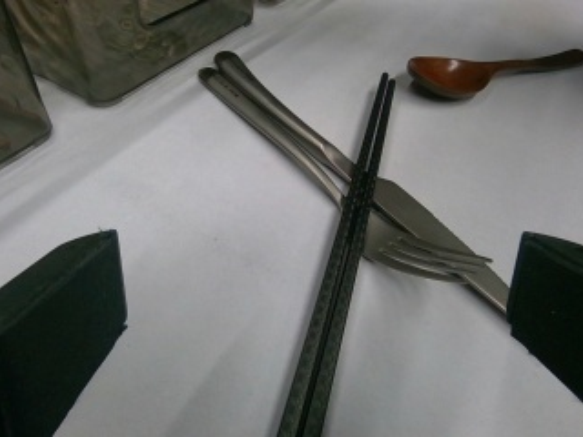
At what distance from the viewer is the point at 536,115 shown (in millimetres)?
261

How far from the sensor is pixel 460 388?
0.138 meters

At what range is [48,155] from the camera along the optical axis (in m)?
0.182

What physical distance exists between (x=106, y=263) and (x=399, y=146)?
0.598ft

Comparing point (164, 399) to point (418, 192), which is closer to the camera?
point (164, 399)

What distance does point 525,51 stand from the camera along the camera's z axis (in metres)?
0.324

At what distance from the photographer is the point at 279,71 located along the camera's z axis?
0.255m

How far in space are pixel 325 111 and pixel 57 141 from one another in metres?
0.143

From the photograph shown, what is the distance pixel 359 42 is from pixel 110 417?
11.20 inches

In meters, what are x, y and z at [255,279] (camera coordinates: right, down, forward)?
(-0.014, 0.024, 0.155)

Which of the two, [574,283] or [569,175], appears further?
[569,175]

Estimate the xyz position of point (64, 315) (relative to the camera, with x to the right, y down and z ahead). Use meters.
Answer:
(-0.036, 0.015, 0.061)

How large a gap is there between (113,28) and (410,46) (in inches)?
8.48

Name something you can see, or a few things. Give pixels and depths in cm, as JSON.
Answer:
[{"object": "steel fork", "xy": [432, 261], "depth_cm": 16.3}]

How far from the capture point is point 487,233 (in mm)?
187

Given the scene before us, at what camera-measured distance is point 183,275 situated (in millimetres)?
151

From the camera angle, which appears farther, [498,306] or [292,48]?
[292,48]

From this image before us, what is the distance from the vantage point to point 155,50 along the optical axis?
0.720 ft
